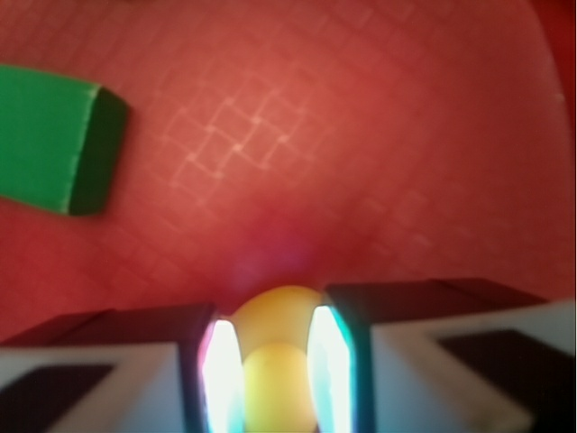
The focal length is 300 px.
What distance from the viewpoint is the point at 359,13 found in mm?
72

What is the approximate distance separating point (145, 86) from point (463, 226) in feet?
0.294

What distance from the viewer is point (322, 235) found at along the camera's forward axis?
76mm

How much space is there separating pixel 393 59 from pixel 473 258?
56 millimetres

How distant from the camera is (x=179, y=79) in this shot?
2.83 inches

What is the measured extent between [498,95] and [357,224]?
5.2 centimetres

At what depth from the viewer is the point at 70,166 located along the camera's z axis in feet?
0.192

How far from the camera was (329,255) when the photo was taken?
7.6cm

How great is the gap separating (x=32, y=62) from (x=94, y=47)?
18 millimetres

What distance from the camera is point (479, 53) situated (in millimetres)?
73

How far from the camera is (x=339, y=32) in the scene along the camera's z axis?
7.2 cm

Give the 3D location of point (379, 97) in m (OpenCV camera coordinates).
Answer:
(0.026, -0.031, 0.073)

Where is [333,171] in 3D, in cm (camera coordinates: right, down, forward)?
(1.5, -1.2, 7.4)

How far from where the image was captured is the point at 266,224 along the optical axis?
0.075 m

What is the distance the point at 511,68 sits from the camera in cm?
7.4

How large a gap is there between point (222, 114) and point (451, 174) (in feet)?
0.199

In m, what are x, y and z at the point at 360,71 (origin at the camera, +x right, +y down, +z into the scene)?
(0.022, -0.037, 0.073)
